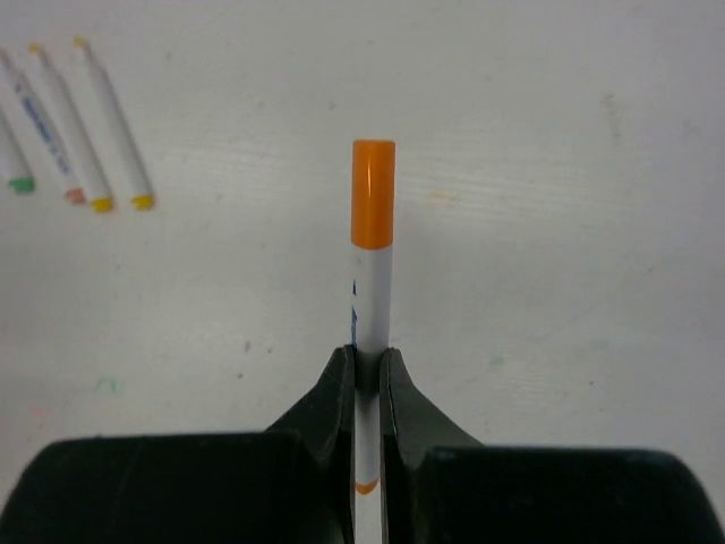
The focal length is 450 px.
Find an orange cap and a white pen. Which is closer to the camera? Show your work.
Orange cap: at (374, 155), depth ≈ 11.9 cm
White pen: at (53, 91), depth ≈ 27.7 cm
Compare the depths: 11.9 < 27.7
Closer to the camera: orange cap
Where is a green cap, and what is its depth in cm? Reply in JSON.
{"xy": [24, 186], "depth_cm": 28.7}
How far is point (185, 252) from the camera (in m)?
0.28
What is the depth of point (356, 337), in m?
0.14
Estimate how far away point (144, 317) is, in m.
0.29
